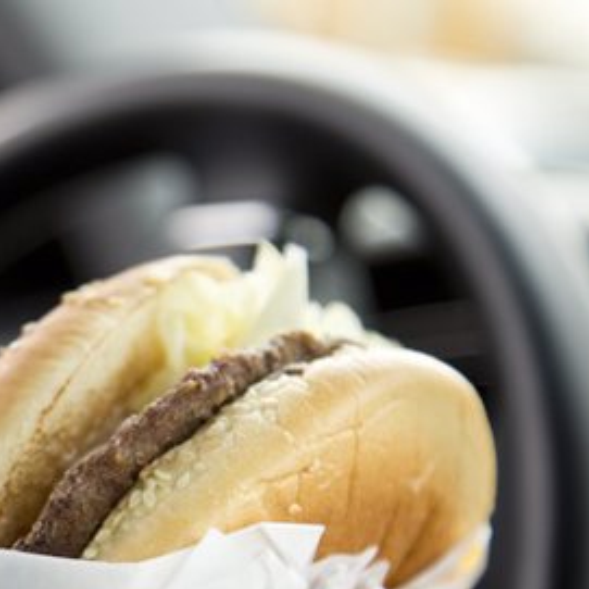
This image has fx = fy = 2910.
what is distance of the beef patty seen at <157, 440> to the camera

52.4 cm

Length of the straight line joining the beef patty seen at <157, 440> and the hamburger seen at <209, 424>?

1.0 cm

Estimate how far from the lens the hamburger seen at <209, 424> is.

52.5 cm

